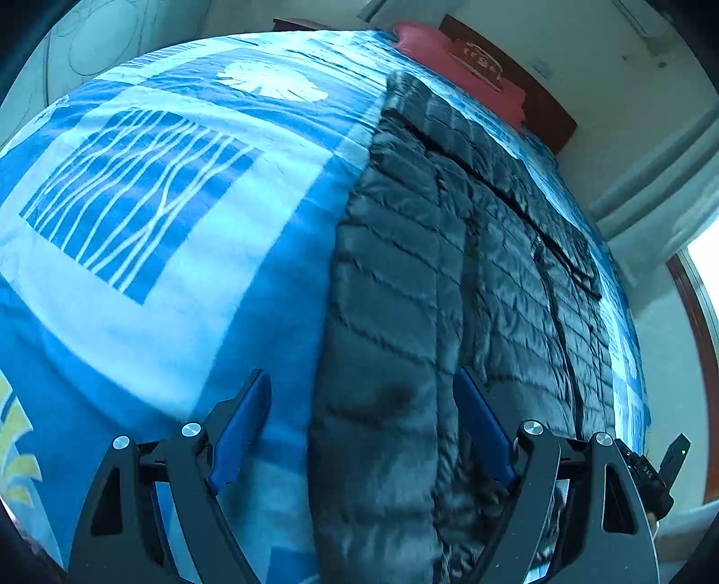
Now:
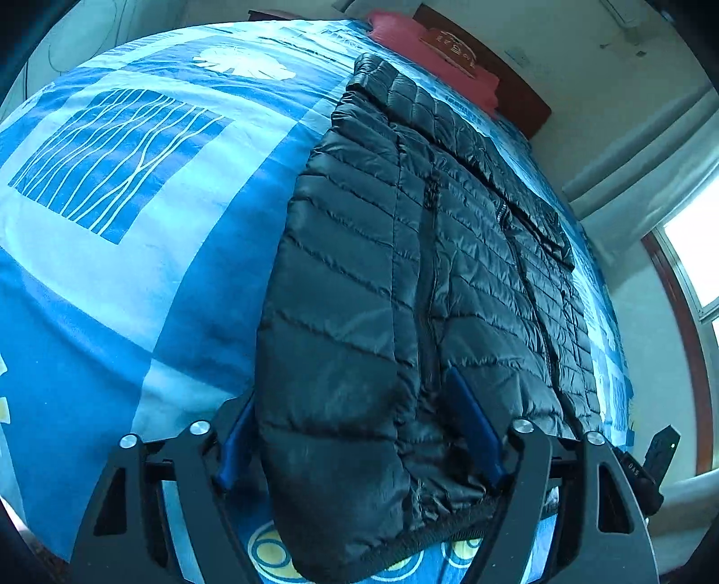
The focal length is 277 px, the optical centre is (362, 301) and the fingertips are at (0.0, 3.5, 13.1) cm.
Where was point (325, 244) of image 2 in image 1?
[370, 316]
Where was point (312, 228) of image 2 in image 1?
[356, 297]
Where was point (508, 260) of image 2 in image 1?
[542, 302]
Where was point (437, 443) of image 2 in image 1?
[469, 511]
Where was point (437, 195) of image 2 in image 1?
[477, 238]
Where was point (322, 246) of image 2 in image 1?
[368, 319]
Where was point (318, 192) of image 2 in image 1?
[361, 249]
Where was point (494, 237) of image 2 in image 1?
[530, 278]
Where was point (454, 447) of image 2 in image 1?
[483, 513]
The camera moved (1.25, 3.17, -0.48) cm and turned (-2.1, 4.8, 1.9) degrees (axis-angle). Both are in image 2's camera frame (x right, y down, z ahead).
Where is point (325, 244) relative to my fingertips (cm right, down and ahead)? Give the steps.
Same point in image 1: (370, 316)
Lens distortion: small
With the camera's turn undone = (370, 316) rotated by (2.1, -4.8, -1.9) degrees = (347, 306)
Shift in y = 306 - 244 = 62 px
Pixels from centre = 306 - 301 = 5 px
Depth = (focal length * move down - pixels from centre * move ahead) / shift = (277 * 3.17 - 5 * (-0.48)) / 62 = (878.09 - (-2.4)) / 62 = 880.49 / 62 = 14.2 cm
Right of the camera = (x - centre x) * depth / focal length = (325 - 362) * 14.2 / 277 = -1.9 cm
Down from the camera = (y - centre y) * depth / focal length = (244 - 301) * 14.2 / 277 = -2.9 cm
From the fingertips = (right, down, depth) - fingertips = (-1.9, -2.9, 14.2) - (0.0, 3.5, 13.1) = (-1.9, -6.4, 1.1) cm
Between the fingers? no
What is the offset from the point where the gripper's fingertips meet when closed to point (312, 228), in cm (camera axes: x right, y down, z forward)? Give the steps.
Same point in image 1: (356, 297)
Lens distortion: small
With the camera's turn undone = (356, 297) rotated by (2.1, -4.8, -1.9) degrees = (332, 287)
Shift in y = 287 - 228 = 59 px
Pixels from centre = 287 - 301 = -14 px
Depth = (focal length * move down - pixels from centre * move ahead) / shift = (277 * 3.17 - (-14) * (-0.48)) / 59 = (878.09 - 6.72) / 59 = 871.37 / 59 = 14.8 cm
Right of the camera: about -2.8 cm
Down from the camera: about -4.0 cm
From the fingertips = (right, down, depth) - fingertips = (-2.8, -4.0, 14.8) - (0.0, 3.5, 13.1) = (-2.8, -7.5, 1.7) cm
Between the fingers? no
